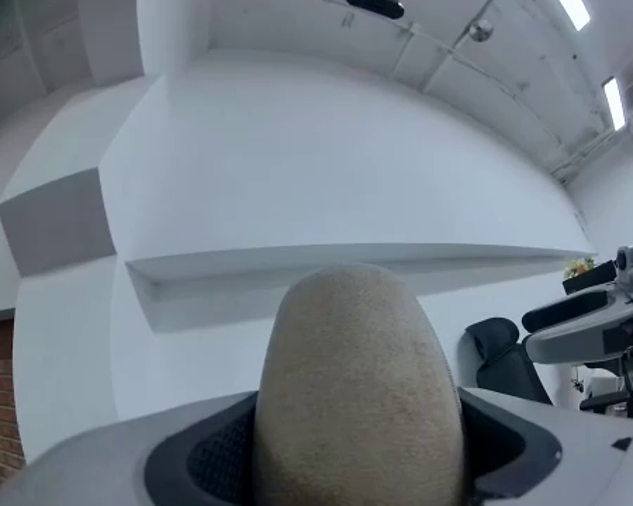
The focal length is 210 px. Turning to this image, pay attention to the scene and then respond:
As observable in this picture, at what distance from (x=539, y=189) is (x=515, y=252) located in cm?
158.2

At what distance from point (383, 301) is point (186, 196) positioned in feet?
2.177

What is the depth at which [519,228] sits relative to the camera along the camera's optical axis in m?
0.978

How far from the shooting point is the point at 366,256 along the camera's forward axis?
71.7cm

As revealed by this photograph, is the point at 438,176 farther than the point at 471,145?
No

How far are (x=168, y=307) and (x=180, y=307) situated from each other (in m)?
0.040

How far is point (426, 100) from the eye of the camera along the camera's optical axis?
5.128ft

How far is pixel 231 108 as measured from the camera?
824mm

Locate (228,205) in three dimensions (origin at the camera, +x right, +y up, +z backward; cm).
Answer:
(-24.3, 13.2, -59.0)

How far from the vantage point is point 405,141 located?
1018 mm

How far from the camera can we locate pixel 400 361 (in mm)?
61

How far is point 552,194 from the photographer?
1.782 meters

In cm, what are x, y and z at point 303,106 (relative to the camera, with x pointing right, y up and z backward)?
(-8.5, 69.2, -94.0)

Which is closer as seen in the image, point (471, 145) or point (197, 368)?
point (197, 368)

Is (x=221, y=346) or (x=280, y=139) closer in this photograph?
(x=221, y=346)

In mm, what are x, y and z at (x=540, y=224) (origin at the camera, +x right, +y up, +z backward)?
(1772, 323, -1152)

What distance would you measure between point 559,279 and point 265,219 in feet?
8.191

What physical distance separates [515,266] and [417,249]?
1031 mm

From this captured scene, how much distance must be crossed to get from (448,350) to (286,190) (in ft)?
2.742

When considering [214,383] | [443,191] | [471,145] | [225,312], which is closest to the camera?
[214,383]

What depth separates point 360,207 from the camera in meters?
0.689

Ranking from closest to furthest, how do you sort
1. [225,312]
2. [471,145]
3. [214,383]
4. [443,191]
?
[214,383]
[225,312]
[443,191]
[471,145]

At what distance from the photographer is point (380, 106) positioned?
116.9cm
